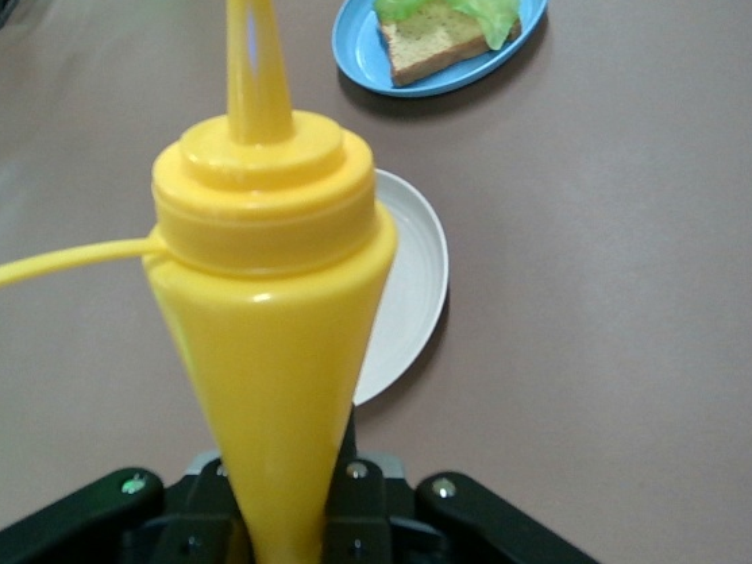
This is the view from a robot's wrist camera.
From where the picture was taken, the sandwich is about 469 mm away.
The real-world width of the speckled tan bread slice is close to 79 mm.
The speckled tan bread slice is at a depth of 456 mm.
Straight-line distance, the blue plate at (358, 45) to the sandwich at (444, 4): 89 mm.
